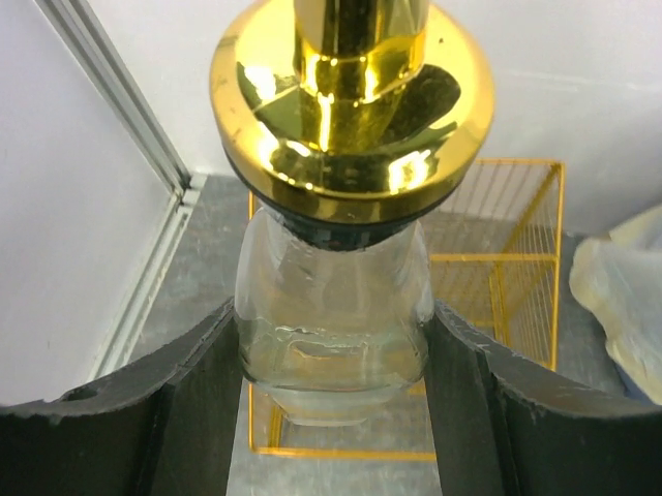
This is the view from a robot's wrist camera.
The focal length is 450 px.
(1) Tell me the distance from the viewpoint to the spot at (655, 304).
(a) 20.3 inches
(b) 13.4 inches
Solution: b
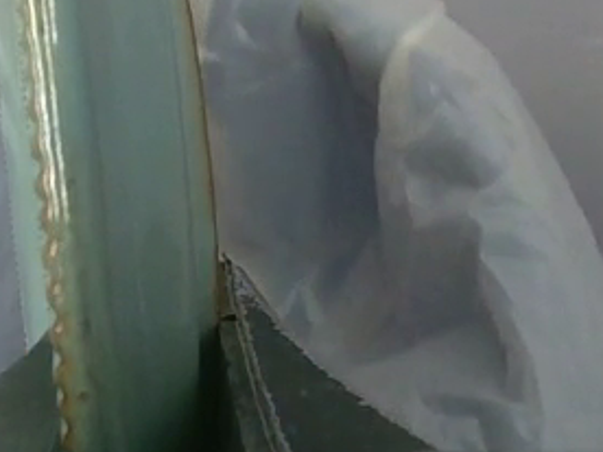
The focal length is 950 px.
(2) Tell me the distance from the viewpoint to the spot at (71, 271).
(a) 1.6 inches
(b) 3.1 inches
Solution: b
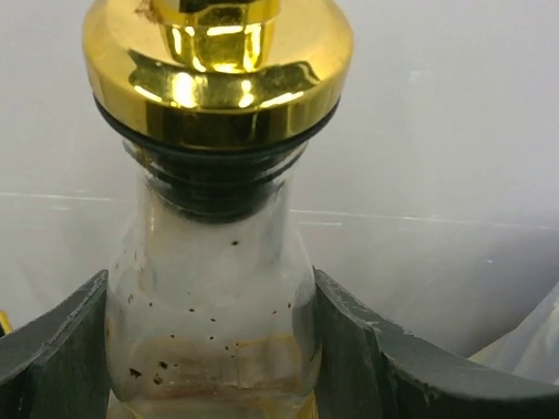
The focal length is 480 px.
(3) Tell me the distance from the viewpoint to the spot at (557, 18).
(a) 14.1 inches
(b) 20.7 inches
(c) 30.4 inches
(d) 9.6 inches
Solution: d
